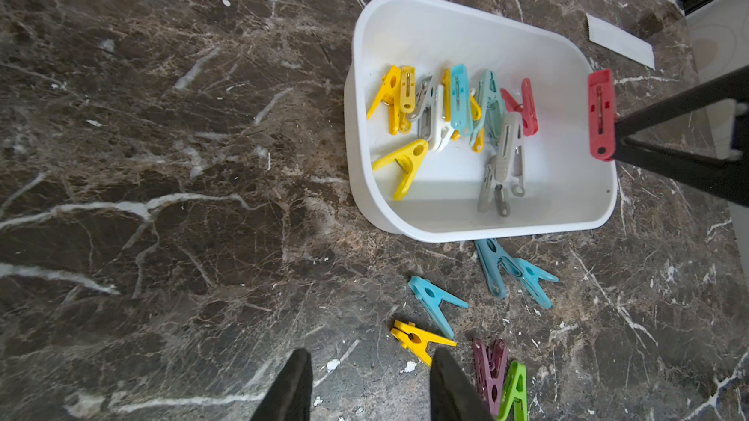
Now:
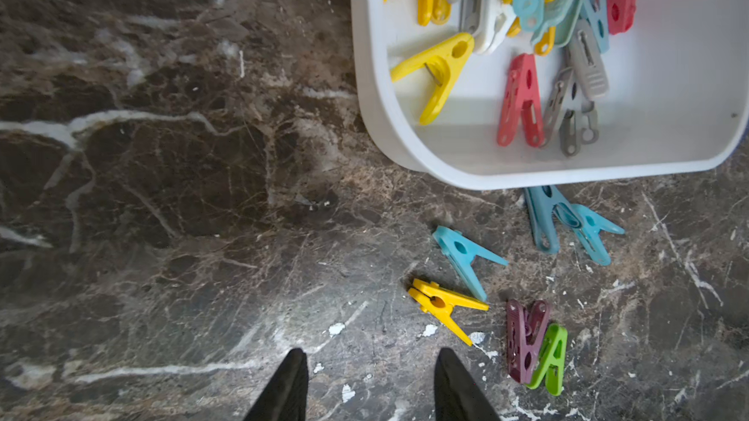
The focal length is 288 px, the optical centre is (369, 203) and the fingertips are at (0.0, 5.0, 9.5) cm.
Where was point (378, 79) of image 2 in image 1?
[363, 165]
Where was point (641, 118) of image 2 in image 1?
[554, 193]
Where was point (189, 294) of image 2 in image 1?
[217, 333]
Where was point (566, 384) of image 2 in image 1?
[534, 420]
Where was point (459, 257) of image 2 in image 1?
[430, 301]
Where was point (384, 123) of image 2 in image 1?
[367, 197]
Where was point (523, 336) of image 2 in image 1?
[488, 370]
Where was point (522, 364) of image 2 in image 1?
[490, 396]
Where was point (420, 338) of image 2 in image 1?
[402, 374]
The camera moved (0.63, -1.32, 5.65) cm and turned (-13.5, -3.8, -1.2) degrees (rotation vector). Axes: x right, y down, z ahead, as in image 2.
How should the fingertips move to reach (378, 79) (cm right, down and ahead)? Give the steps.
Match in image 1: (363, 165)
Lens distortion: small, but non-square pixels can throw off triangulation
Depth by eye ≈ 10.1 cm
Right of the camera ≈ 0.3 cm
Down from the camera ≈ -4.1 cm
Offset = (right, down, depth) − fingertips = (0.3, -4.1, 10.1) − (0.0, 5.0, 9.5) = (0.3, -9.1, 0.6) cm
Would closing now pinch that exact spot? no
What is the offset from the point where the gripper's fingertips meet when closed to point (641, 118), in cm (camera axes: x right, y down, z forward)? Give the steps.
Match in image 1: (554, 193)
Lens distortion: small
With the camera's turn undone = (554, 193) rotated by (13.5, 3.8, 1.2) degrees = (591, 125)
Shift in x = 591 − 641 = -50 px
Pixels from centre = 591 − 369 = 222 px
Depth = (focal length × move right − pixels from centre × move ahead) ÷ shift = (288 × 0.63 − 222 × 5.65) ÷ (-50) = (181.44 − 1254.3) ÷ (-50) = -1072.86 ÷ (-50) = 21.5 cm
Right of the camera ≈ 20.4 cm
Down from the camera ≈ -6.0 cm
Offset = (right, down, depth) − fingertips = (20.4, -6.0, 21.5) − (0.0, 5.0, 9.5) = (20.4, -11.0, 12.0) cm
Would closing now pinch that exact spot? no
